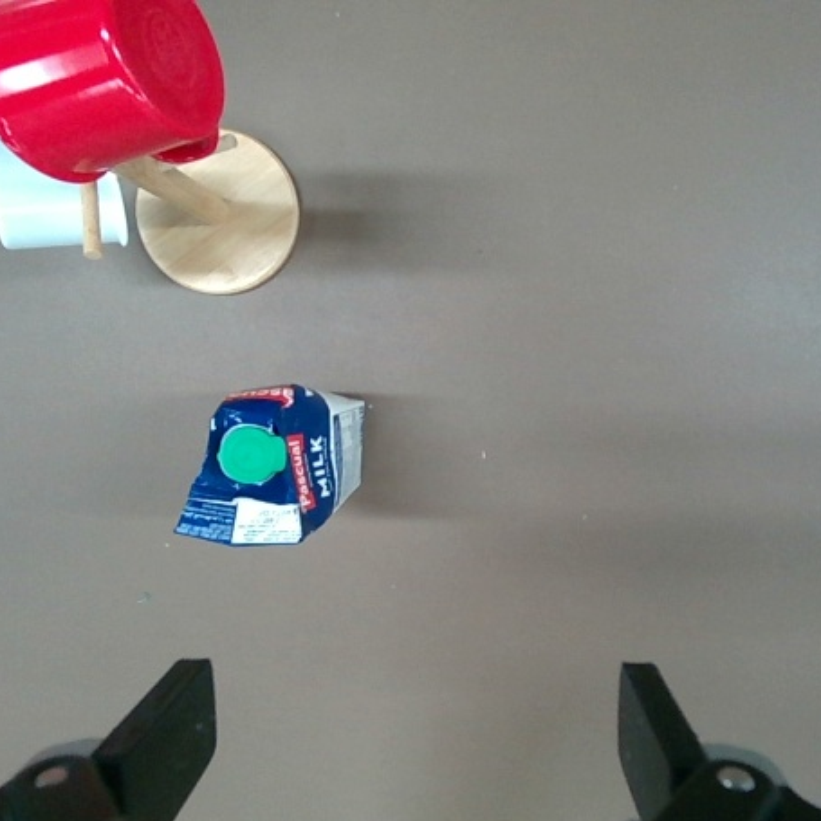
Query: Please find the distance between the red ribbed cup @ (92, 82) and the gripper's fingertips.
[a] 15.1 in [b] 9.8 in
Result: b
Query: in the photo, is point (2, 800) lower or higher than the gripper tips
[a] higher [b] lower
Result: b
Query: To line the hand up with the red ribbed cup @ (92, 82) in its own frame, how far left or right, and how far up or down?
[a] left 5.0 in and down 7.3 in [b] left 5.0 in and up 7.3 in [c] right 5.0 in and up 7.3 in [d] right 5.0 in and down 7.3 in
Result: b
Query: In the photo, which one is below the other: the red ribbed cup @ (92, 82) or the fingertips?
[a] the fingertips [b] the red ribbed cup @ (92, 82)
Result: a
